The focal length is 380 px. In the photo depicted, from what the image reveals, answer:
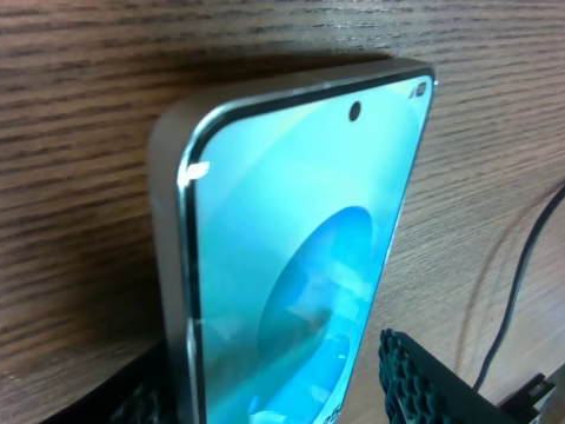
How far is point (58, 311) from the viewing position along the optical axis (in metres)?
0.075

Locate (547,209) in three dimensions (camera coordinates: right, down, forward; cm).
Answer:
(12.5, -0.1, 17.4)

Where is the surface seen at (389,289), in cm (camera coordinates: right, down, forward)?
(3.9, 2.9, 14.0)

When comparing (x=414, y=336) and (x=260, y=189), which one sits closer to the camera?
(x=260, y=189)

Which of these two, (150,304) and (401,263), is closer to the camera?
(150,304)

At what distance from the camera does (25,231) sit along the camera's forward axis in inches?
2.55

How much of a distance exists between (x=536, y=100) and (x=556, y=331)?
0.340 metres

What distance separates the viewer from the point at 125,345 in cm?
8.9

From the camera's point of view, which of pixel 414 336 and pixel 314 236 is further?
pixel 414 336

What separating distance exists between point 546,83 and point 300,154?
11.2 cm

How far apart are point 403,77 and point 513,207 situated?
0.379 ft

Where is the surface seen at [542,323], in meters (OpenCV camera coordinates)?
(0.219, 0.094, 0.312)

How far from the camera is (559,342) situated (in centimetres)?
40.9

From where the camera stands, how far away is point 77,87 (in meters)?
0.058

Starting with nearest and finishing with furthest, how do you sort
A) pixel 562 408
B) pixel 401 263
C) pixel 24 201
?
pixel 24 201, pixel 401 263, pixel 562 408

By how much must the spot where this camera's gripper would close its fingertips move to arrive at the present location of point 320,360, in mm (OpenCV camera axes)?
(9, 9, 14)

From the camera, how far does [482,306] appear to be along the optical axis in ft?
0.677

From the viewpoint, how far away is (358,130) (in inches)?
2.91

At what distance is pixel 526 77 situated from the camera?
119 mm

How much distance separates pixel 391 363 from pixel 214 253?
0.190ft

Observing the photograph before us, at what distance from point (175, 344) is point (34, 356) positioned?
0.031 meters

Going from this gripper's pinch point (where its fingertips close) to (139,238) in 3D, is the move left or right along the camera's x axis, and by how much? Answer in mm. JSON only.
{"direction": "left", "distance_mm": 30}

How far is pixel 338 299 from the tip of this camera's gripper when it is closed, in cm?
1.7

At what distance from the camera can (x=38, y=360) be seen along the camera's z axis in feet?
0.258

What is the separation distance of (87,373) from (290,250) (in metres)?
0.055

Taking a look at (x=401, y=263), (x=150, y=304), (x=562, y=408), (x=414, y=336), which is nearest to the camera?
(x=150, y=304)

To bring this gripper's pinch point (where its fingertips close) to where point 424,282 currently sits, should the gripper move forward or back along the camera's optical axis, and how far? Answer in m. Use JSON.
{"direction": "forward", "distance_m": 0.057}
